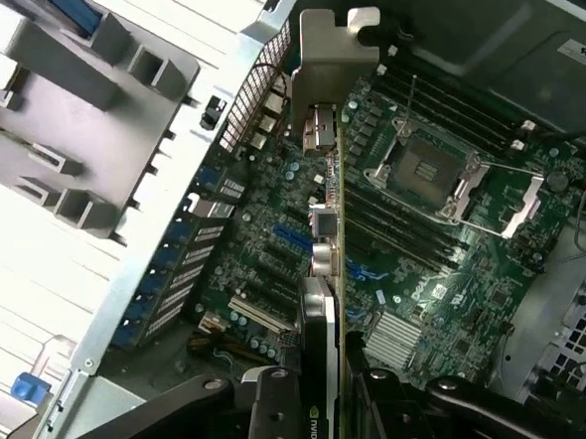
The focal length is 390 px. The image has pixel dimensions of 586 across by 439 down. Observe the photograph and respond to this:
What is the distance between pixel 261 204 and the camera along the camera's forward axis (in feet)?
1.245

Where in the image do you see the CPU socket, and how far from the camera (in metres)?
(426, 171), 0.371 metres

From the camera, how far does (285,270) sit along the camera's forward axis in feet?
1.242

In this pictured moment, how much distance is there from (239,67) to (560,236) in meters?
0.342

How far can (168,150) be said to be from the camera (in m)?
0.403

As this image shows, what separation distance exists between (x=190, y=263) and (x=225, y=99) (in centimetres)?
13.9

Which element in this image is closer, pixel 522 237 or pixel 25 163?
pixel 522 237

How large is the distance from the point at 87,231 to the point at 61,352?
0.534 feet

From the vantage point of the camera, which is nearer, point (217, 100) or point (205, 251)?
point (217, 100)

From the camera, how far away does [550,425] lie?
0.268ft

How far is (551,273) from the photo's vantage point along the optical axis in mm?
379

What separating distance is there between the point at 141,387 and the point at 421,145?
30.8 centimetres

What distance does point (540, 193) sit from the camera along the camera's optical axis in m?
0.370

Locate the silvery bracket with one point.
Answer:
[326,60]

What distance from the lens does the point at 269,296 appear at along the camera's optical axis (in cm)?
37.3

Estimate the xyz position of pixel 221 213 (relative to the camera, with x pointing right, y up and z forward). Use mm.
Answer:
(-60, 5, 335)

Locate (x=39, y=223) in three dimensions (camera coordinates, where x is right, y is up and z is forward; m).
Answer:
(-0.266, -0.005, 0.410)

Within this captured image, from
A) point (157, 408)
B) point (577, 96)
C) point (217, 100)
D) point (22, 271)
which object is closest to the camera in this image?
point (157, 408)

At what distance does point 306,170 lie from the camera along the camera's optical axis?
37.7cm
